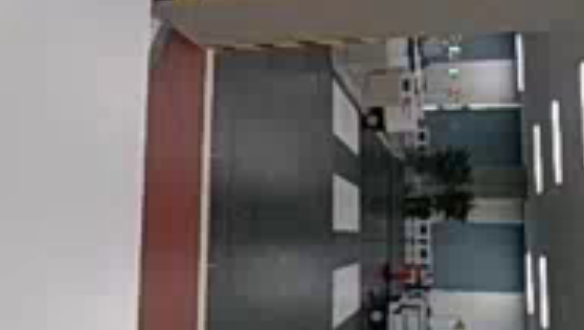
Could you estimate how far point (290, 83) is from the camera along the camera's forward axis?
198.96 inches

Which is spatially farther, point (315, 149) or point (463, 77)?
point (463, 77)

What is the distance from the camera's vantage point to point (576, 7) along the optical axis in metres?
2.551

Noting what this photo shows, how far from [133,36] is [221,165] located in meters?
2.890

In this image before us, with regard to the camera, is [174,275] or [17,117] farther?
[174,275]

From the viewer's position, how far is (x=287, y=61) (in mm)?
4983

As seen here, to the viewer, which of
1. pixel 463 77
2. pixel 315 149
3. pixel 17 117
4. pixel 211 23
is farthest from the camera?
pixel 463 77

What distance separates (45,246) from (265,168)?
387.5 centimetres

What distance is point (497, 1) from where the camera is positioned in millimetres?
2488

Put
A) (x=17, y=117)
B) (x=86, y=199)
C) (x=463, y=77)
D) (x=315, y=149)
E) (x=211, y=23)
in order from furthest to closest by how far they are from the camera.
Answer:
(x=463, y=77)
(x=315, y=149)
(x=211, y=23)
(x=86, y=199)
(x=17, y=117)

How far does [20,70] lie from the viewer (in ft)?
1.418

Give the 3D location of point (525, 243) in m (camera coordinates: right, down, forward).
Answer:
(4.090, 1.363, 12.715)

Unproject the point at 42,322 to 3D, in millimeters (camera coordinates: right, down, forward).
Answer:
(-173, 108, 462)

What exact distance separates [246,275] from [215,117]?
1.001 meters

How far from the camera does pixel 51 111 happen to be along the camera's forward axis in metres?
0.470

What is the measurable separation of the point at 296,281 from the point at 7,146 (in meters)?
4.849

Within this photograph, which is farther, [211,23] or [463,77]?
[463,77]

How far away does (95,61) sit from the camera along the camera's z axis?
0.529m

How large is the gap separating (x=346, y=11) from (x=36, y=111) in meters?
2.225

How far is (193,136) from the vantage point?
10.031 feet

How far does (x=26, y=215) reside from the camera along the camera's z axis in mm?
440

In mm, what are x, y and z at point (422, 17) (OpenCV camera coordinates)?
(494, -575, 2670)

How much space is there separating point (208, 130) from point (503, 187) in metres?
10.402
